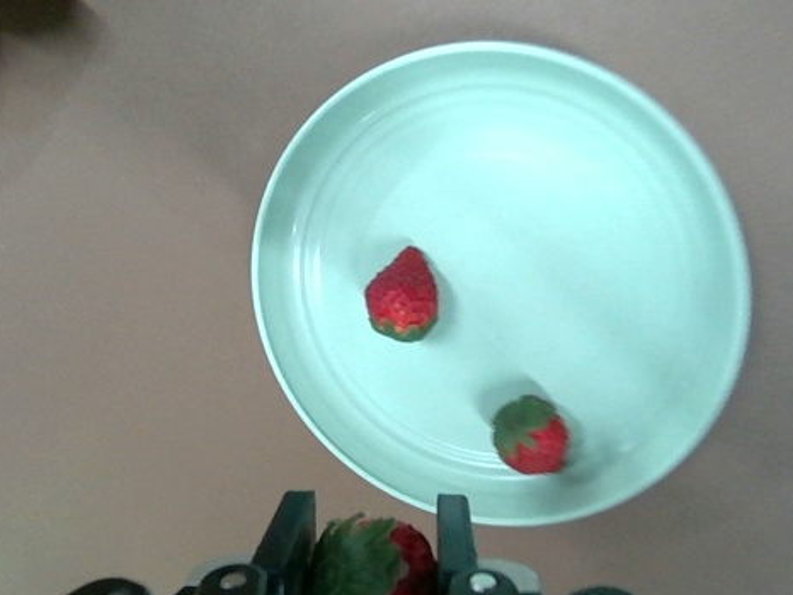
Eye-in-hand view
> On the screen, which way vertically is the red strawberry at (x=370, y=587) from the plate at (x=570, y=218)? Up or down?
Down
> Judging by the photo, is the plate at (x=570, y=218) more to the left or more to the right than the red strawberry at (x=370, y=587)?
Right
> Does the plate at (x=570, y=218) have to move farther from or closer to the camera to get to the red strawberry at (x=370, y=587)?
Closer
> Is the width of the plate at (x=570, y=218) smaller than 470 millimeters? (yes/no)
Yes
